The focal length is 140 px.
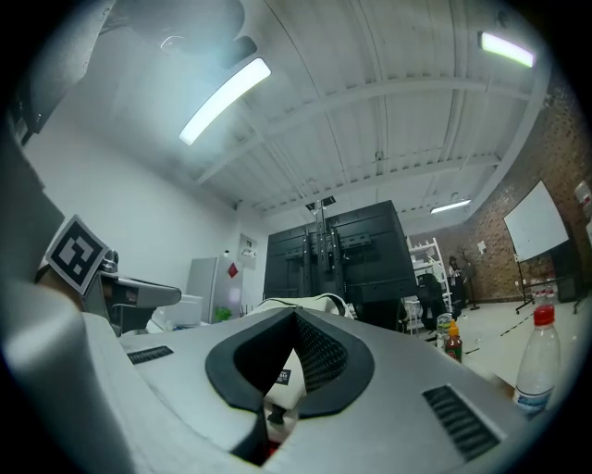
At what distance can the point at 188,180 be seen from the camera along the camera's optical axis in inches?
76.56

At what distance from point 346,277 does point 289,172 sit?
6.068 feet

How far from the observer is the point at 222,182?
7.743ft

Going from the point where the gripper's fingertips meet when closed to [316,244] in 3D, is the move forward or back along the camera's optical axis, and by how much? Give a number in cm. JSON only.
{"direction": "forward", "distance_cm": 92.4}

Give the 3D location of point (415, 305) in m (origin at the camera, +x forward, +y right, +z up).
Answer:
(2.141, 2.435, -1.410)

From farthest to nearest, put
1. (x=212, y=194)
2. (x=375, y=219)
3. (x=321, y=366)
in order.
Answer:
(x=212, y=194), (x=375, y=219), (x=321, y=366)

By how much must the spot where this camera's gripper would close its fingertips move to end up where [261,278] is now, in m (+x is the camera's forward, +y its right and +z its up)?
(2.626, -0.686, -0.796)

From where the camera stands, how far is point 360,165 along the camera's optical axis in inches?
82.64

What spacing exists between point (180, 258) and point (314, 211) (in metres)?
1.909

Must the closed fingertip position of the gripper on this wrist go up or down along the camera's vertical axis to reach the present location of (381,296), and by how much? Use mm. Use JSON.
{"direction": "down", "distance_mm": 308}

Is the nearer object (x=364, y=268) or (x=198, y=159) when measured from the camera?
(x=364, y=268)

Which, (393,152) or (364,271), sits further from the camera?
(393,152)

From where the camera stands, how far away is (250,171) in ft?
7.264

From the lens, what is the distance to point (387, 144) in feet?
5.583

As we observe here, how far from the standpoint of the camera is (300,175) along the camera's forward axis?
232.7cm

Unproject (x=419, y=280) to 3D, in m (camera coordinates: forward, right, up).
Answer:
(1.751, 1.983, -0.714)

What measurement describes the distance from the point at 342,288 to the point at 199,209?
2400 mm

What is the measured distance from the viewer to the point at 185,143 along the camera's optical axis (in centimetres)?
153.0

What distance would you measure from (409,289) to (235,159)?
2.589m

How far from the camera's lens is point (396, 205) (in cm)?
302.7

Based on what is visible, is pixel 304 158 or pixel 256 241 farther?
pixel 256 241

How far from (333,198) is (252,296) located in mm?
2194

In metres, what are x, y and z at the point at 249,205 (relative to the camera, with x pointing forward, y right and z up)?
(2.961, -1.017, 0.669)

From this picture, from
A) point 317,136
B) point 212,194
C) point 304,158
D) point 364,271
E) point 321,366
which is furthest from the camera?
point 212,194

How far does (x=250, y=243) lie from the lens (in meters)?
2.711

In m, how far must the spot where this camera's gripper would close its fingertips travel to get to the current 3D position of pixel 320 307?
0.288

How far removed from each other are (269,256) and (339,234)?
0.751 m
